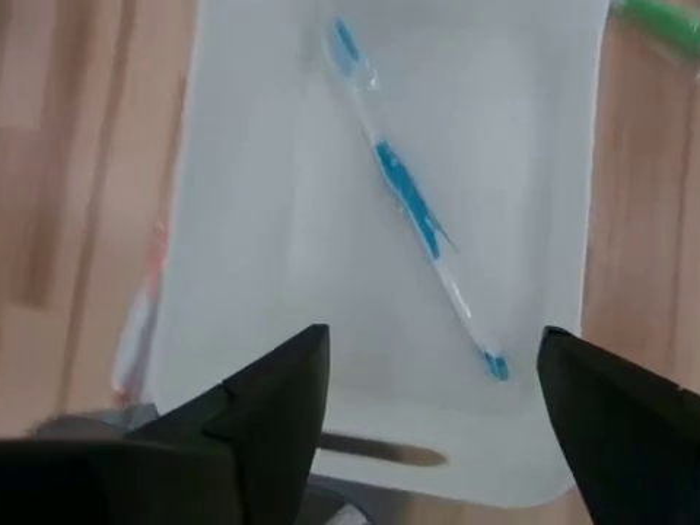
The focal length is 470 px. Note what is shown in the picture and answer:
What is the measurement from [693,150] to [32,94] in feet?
1.148

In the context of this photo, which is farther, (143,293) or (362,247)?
(143,293)

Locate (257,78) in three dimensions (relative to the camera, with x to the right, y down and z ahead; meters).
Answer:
(-0.039, -0.078, 0.203)

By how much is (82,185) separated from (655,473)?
0.294 m

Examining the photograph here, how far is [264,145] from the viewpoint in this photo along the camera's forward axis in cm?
21.0

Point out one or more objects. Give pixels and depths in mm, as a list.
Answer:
- blue toothbrush (413, 204): 216 mm

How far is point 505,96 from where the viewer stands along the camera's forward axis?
21.3 cm

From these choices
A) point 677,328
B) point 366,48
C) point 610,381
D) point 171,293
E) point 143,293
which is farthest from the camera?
point 143,293

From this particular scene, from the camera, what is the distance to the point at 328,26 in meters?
0.239

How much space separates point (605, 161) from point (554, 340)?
0.141 metres

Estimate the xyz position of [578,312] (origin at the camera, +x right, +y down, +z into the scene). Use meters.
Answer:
(0.099, 0.022, 0.196)

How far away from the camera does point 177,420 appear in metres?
0.065

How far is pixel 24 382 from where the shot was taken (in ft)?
0.895

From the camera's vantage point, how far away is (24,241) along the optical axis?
0.925 feet

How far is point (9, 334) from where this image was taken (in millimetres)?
279

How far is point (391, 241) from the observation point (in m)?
0.220

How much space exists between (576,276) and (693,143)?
0.249 feet

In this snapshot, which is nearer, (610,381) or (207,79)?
(610,381)
